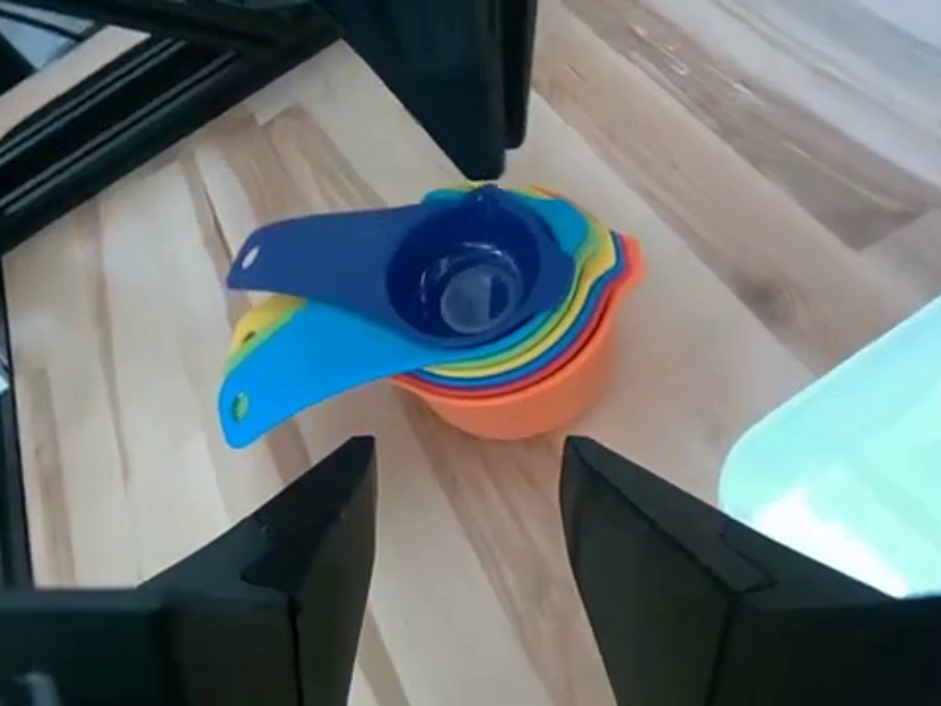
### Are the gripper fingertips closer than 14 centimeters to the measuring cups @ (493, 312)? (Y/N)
Y.

